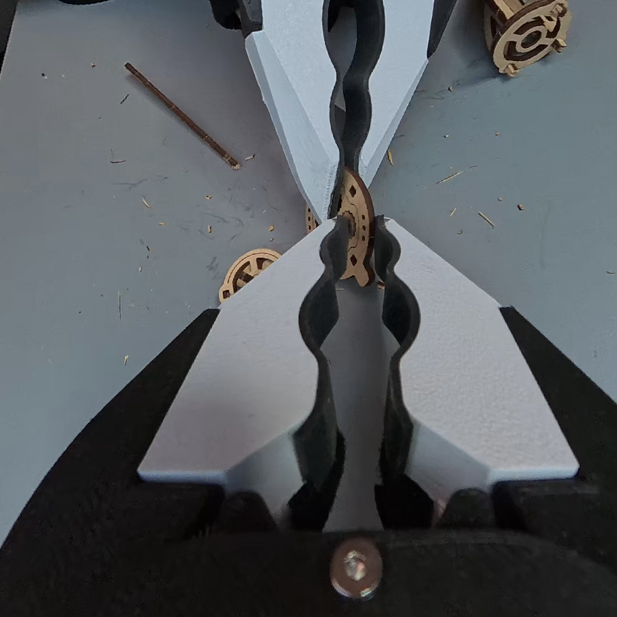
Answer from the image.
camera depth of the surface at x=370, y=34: 0.135 metres
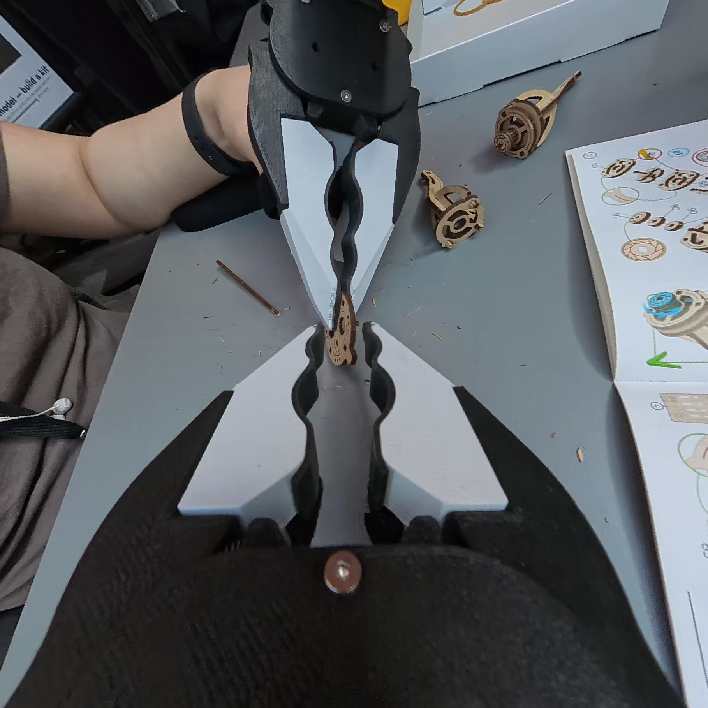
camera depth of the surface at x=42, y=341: 0.289 metres
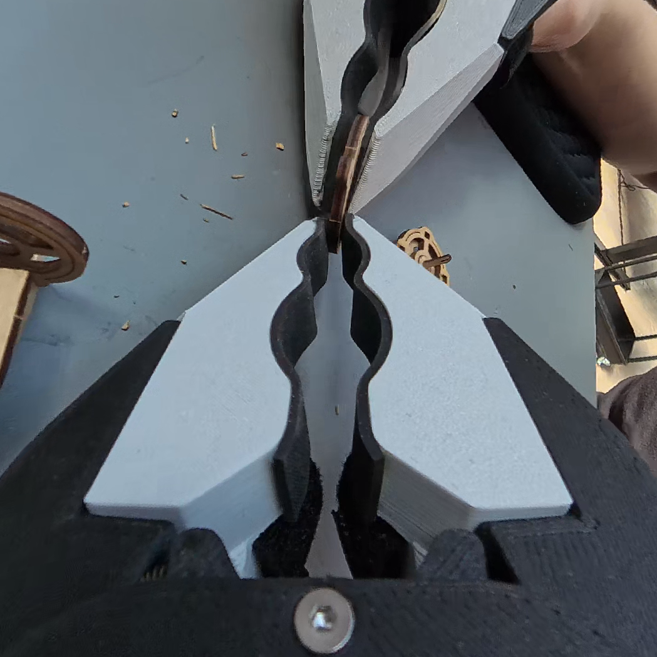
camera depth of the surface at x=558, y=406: 0.079 metres
